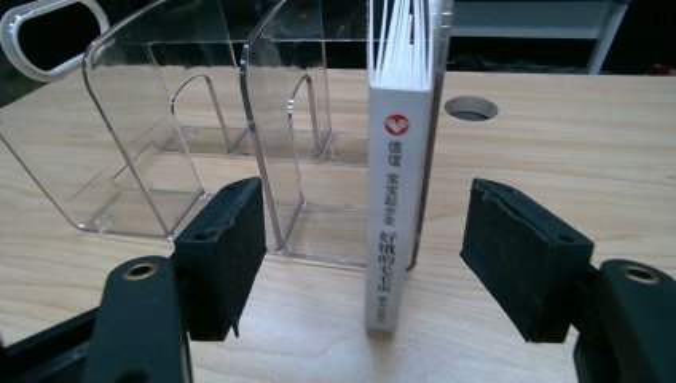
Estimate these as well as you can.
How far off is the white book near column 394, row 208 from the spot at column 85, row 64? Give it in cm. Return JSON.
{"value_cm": 15.5}
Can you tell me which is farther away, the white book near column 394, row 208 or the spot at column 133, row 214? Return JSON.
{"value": "spot at column 133, row 214"}
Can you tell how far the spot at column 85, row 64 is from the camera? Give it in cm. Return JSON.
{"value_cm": 15.9}
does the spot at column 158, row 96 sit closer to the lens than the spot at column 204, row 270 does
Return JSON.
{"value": false}
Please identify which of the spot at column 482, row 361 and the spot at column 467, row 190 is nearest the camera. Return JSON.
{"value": "spot at column 482, row 361"}
